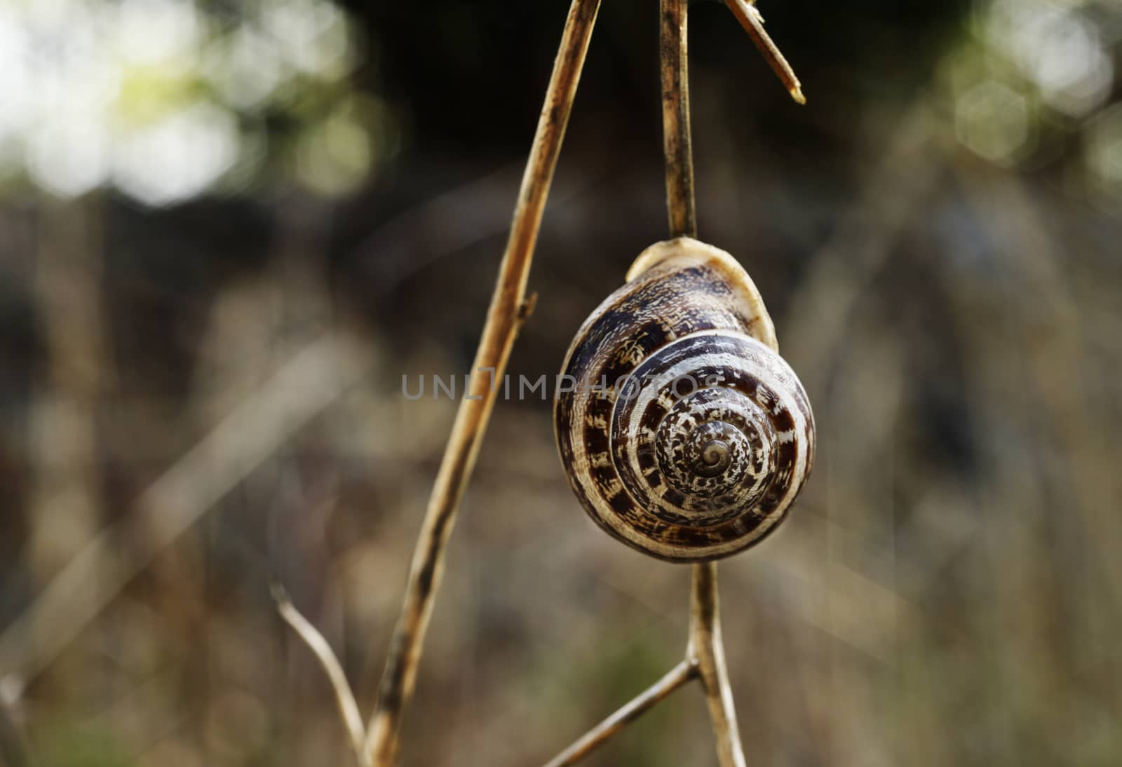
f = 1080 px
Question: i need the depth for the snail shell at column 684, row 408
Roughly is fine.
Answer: 0.09m

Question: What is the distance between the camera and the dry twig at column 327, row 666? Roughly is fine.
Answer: 0.10m

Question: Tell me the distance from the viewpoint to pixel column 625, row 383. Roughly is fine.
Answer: 0.10m

